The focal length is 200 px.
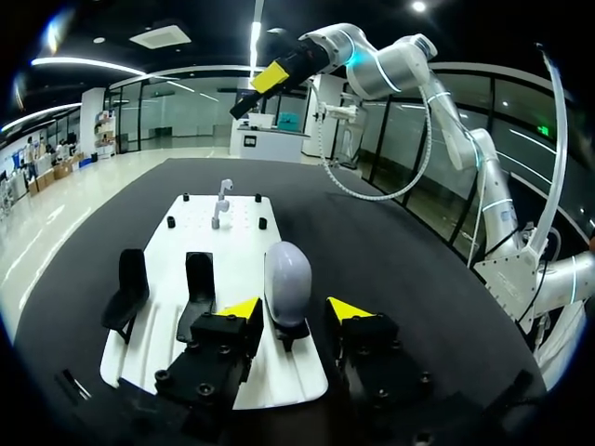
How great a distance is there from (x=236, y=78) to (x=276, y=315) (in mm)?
4785

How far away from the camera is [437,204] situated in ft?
6.583

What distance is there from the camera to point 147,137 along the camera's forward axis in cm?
333.1

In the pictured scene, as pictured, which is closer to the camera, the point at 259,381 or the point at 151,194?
the point at 259,381

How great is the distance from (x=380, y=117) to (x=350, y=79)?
328.8 centimetres

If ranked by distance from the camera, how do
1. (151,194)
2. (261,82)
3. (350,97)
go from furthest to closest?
(350,97) > (151,194) > (261,82)

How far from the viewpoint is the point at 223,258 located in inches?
7.19

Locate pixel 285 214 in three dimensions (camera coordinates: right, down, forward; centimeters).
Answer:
(-2.2, -1.9, 30.2)

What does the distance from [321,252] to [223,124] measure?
4.507 meters

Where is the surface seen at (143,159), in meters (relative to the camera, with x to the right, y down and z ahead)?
(-3.056, -1.306, 2.744)

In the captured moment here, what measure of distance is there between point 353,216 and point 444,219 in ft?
7.402

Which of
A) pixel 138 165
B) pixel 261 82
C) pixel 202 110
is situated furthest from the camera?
pixel 202 110

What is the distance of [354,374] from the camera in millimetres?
57

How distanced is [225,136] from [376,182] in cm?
332.2

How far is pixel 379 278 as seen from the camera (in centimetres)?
19.9

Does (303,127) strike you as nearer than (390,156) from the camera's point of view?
No

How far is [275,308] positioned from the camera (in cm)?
10.1

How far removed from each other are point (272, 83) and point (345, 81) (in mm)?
4528

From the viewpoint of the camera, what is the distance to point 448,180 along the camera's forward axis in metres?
1.823

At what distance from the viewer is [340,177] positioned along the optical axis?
57.1 centimetres

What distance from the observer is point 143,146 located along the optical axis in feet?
11.133

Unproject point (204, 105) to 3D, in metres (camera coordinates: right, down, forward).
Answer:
(-2.135, -2.708, 3.396)
